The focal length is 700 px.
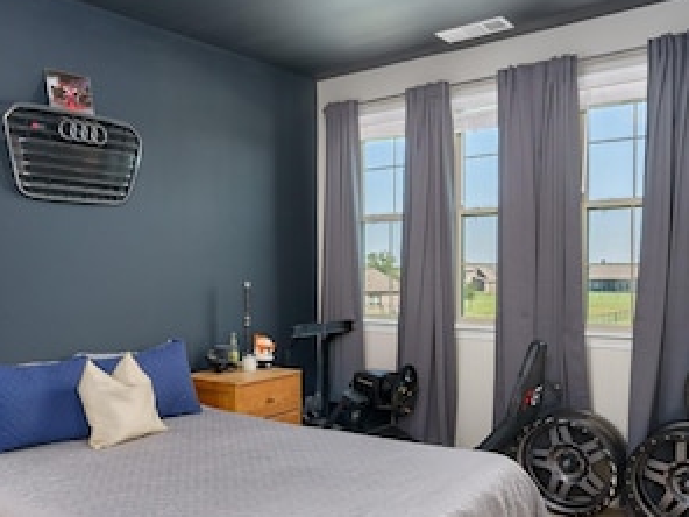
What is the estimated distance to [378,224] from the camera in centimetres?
511

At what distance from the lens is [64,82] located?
3414 millimetres

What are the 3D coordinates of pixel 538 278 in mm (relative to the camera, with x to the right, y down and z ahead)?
(1095, 122, 4302)

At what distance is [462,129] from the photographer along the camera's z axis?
470 centimetres

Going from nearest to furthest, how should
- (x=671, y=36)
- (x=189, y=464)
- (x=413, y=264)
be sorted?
(x=189, y=464) < (x=671, y=36) < (x=413, y=264)

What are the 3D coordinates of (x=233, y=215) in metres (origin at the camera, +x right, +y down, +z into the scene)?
(-0.75, -0.28, 4.55)

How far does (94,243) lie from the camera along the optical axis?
362cm

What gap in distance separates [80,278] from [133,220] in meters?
0.49

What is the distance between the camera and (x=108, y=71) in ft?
12.2

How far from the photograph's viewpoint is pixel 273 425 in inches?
128

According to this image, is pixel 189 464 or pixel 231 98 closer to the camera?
pixel 189 464

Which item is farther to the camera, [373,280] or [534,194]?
[373,280]

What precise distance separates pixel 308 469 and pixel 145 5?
257 cm

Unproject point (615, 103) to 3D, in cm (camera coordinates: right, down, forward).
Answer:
(148, -86, 424)

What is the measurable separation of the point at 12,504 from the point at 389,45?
11.5 feet

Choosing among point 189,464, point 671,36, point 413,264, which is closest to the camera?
point 189,464

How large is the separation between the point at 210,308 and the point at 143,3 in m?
1.83

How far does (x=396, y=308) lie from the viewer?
4.96 meters

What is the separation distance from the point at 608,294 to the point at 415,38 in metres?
1.88

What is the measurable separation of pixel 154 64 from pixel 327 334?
82.9 inches

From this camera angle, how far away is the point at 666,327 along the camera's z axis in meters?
3.92

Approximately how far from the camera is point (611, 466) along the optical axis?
12.9 ft

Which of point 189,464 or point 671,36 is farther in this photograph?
point 671,36
